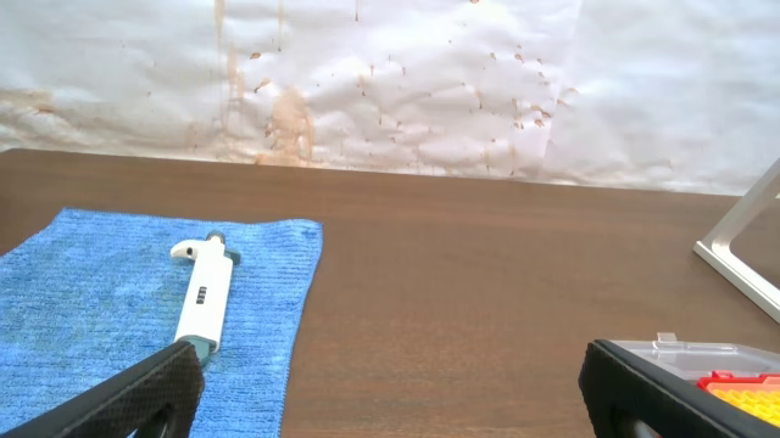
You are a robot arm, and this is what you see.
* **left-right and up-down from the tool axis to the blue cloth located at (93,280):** left 27.4 cm, down 13.1 cm
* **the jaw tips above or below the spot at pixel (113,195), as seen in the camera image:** below
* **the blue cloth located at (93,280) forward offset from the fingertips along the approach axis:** 20.3 cm
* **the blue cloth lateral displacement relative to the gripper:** left 27.4 cm
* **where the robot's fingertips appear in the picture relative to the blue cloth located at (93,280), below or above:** below
